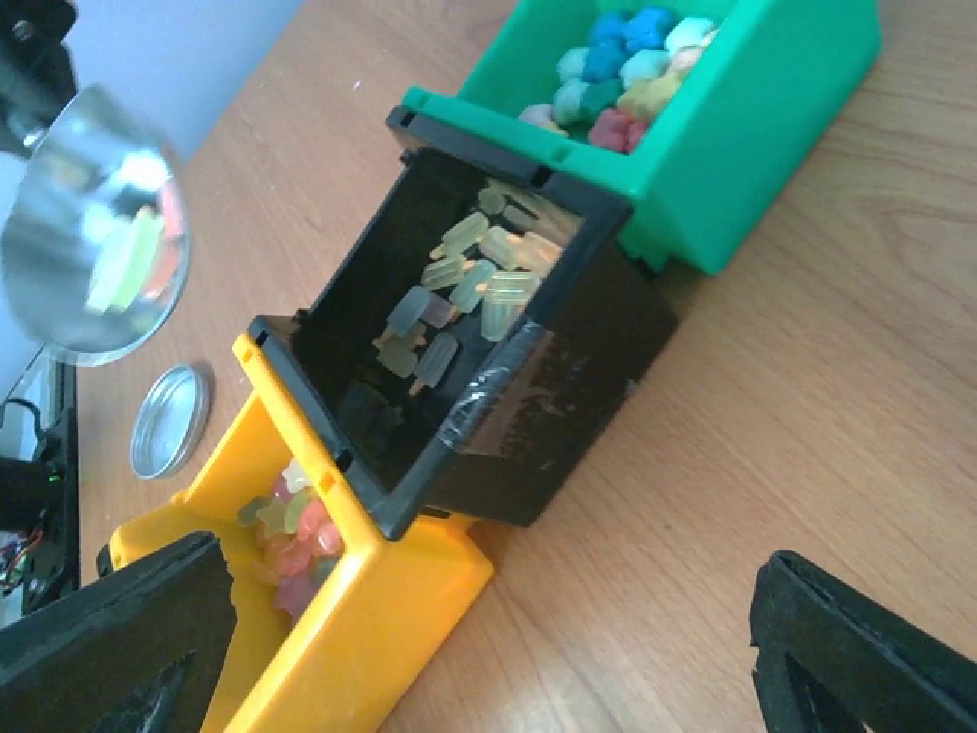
As the image shows it, is the lid @ (171, 420) left or right of the green bin @ (785, 61)?
Left

is the smooth yellow plastic bin @ (333, 672) down or up from the green bin @ (785, 61) in the photo? one word answer
Down

The smooth yellow plastic bin @ (333, 672) left of the jaws?
Yep

